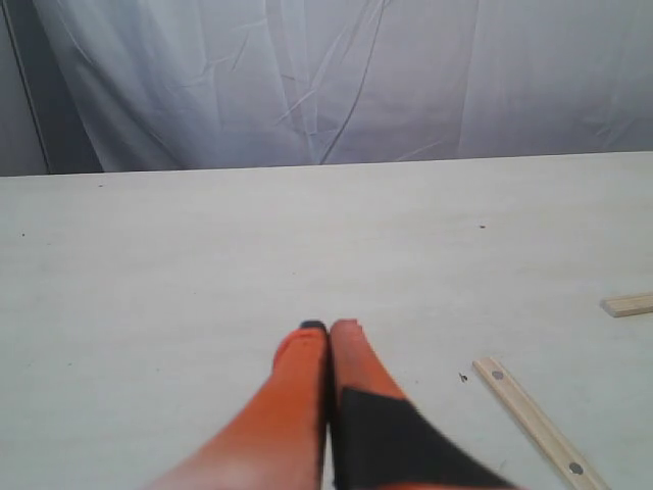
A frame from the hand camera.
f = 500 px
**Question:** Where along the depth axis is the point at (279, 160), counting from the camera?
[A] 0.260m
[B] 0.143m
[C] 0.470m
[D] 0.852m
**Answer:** [D] 0.852m

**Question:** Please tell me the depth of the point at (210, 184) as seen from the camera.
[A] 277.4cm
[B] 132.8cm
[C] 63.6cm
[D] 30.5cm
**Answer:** [C] 63.6cm

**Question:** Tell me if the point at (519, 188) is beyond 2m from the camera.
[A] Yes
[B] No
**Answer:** [B] No

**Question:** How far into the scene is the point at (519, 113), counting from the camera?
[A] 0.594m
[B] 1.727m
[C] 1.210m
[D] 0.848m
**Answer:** [D] 0.848m

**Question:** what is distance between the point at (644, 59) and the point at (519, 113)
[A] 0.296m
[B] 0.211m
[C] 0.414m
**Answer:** [B] 0.211m

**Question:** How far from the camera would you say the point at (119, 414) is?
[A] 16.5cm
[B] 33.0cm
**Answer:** [B] 33.0cm

